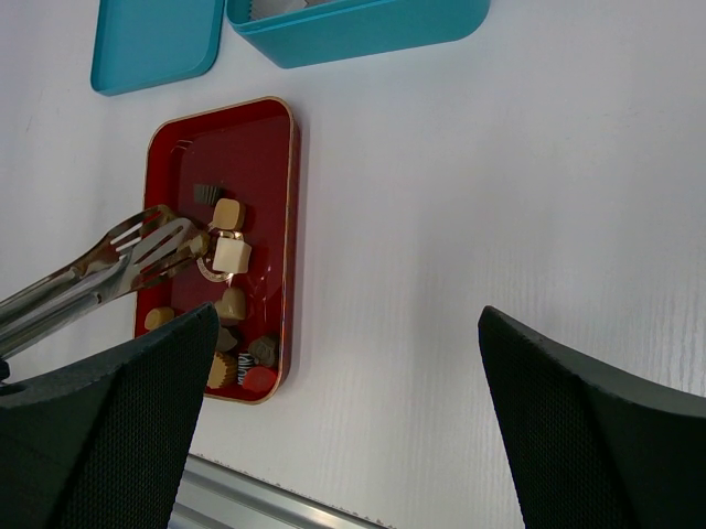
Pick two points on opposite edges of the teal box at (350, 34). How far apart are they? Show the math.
Actual span ≈ 16.6 cm
Endpoints: (238, 34), (470, 34)
Span in the image = 470 - 238 = 232 px
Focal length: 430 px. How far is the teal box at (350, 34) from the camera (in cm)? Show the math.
Depth = focal length * actual span / span in the image = 430 * 16.6 / 232 = 30.8 cm
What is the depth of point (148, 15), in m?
0.46
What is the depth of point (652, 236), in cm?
23.0
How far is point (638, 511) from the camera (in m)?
0.07
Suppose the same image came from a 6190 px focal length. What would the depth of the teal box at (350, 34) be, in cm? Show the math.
Depth = focal length * actual span / span in the image = 6190 * 16.6 / 232 = 442.9 cm
